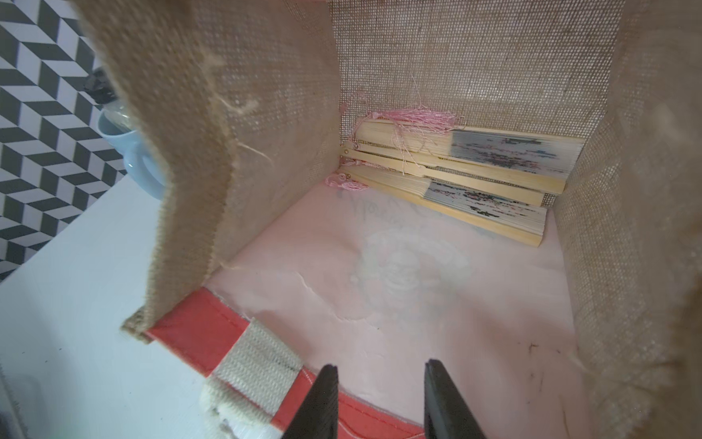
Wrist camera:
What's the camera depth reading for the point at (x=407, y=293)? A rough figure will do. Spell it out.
twenty centimetres

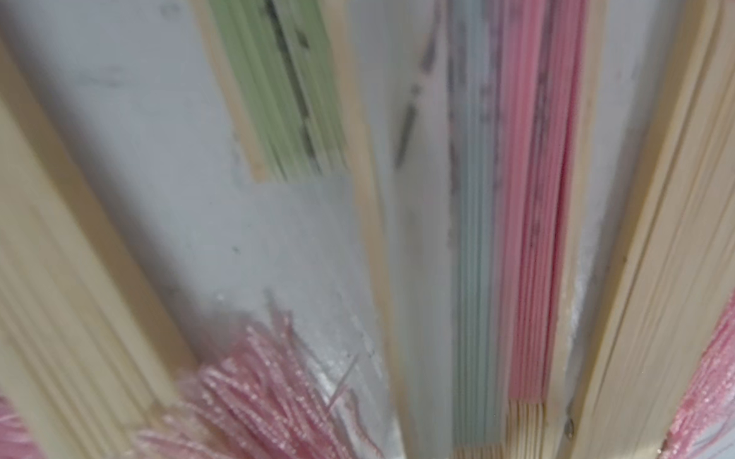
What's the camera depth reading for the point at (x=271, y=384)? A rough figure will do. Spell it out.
ten centimetres

